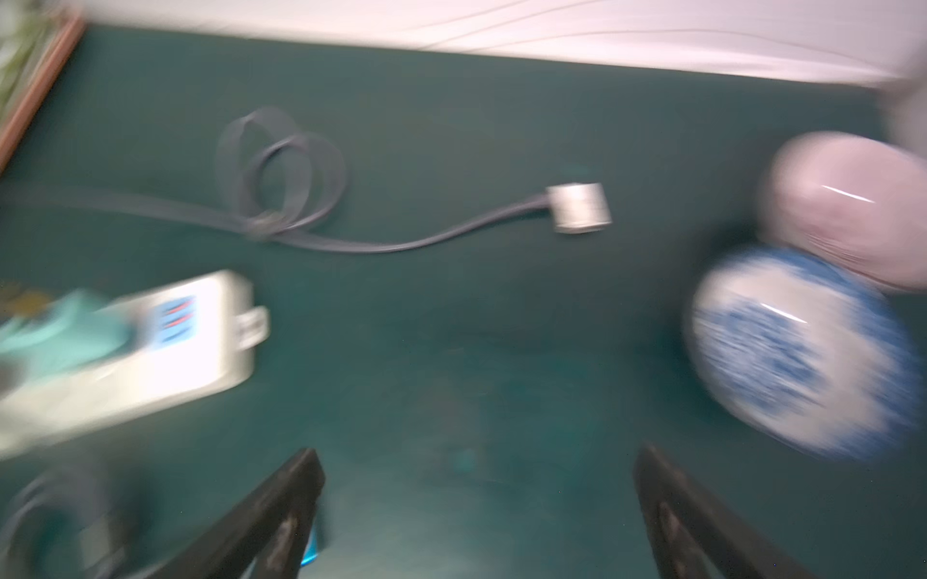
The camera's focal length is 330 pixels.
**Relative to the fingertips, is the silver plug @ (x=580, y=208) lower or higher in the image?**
The silver plug @ (x=580, y=208) is higher in the image.

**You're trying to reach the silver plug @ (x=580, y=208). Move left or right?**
The silver plug @ (x=580, y=208)? right.

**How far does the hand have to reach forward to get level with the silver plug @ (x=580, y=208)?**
Still 23.2 centimetres.

